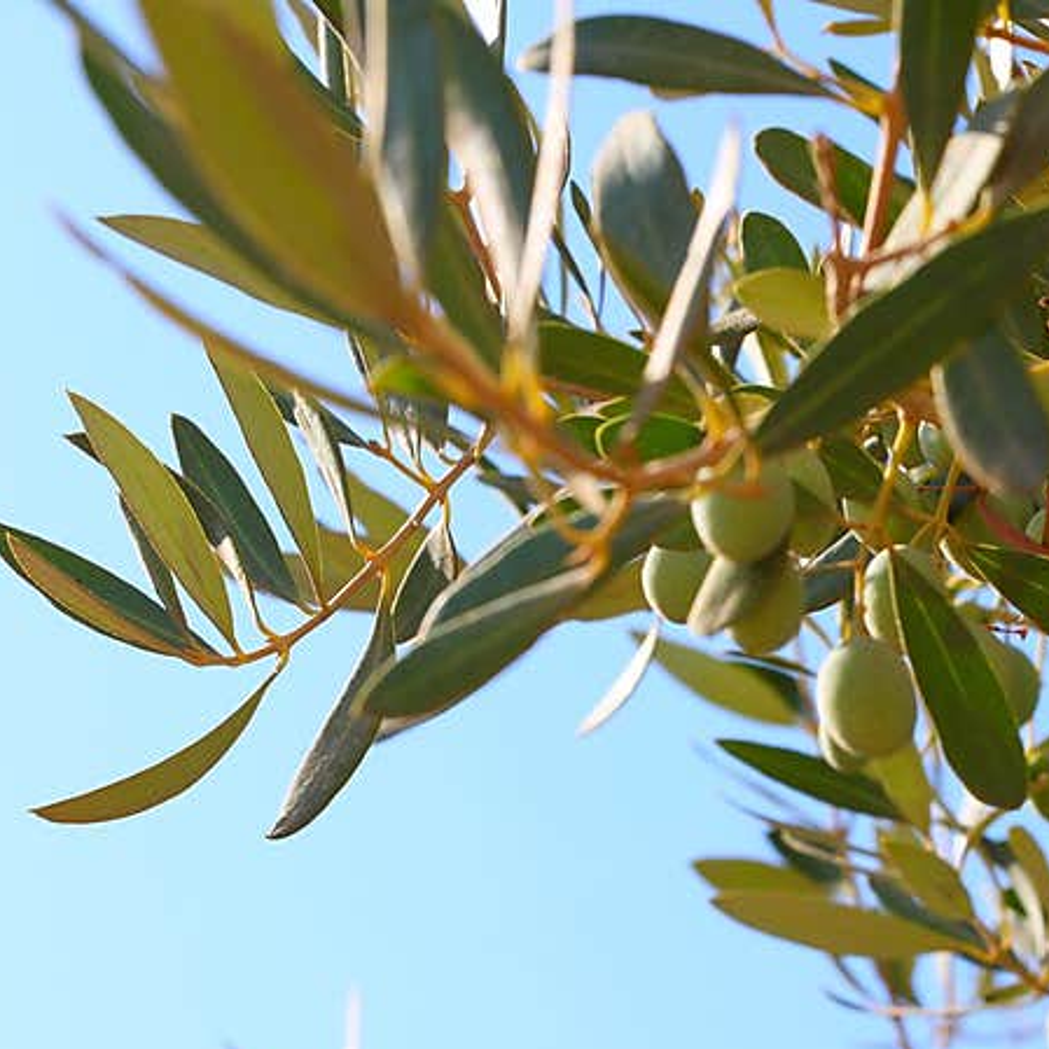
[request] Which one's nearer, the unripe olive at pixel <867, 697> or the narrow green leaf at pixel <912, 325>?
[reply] the narrow green leaf
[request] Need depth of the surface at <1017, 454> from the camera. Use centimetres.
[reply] about 44.6cm
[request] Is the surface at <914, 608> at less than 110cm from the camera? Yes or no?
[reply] yes
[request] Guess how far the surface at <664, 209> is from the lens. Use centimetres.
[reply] about 46.5cm
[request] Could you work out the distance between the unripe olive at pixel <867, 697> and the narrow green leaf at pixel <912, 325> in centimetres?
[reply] about 9.9cm
